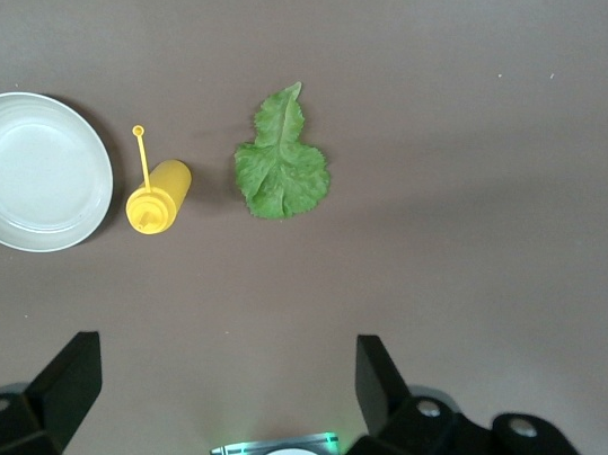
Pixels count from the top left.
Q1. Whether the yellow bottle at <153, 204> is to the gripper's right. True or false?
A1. False.

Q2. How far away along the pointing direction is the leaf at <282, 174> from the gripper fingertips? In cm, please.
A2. 37.7 centimeters.

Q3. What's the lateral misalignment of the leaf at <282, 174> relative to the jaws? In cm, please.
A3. Right: 4.0 centimeters.

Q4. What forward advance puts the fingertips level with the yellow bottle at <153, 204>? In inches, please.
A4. 9.6 inches.

